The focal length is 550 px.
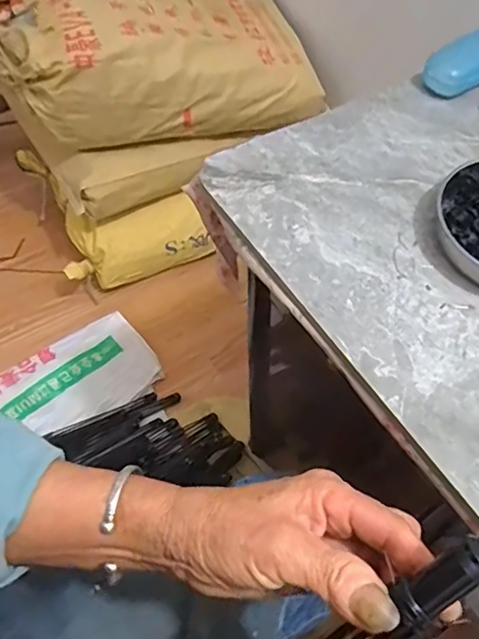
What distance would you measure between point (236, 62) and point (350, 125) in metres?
0.747

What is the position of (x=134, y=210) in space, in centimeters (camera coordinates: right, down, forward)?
(-24.1, -25.1, 131.3)

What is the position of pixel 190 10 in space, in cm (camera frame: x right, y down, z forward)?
(-10.1, -65.6, 120.4)

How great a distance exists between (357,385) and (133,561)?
19.2 centimetres

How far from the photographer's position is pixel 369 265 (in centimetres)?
43.7

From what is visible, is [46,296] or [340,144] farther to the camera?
[46,296]

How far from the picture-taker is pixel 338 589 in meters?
0.239

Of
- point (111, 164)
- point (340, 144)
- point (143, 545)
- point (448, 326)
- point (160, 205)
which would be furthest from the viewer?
point (160, 205)

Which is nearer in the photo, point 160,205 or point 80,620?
point 80,620

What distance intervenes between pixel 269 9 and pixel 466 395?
1.286 metres

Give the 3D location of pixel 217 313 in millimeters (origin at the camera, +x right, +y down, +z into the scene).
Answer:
(-51, -14, 1372)

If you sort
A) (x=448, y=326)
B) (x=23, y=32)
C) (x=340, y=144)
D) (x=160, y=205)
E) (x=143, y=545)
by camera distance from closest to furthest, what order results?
(x=143, y=545) < (x=448, y=326) < (x=340, y=144) < (x=23, y=32) < (x=160, y=205)

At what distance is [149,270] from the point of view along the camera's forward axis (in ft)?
4.663

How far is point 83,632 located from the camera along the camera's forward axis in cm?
43.1

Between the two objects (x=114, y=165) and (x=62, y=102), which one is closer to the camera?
(x=62, y=102)

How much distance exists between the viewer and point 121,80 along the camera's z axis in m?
1.089

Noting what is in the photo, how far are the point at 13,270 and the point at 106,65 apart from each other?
669 millimetres

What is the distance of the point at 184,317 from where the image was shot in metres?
1.392

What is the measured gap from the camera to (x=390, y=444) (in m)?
0.661

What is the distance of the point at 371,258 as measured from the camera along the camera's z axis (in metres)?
0.441

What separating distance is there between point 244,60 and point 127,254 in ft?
1.668

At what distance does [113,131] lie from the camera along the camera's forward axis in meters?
1.165

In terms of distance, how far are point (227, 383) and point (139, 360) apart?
0.685ft
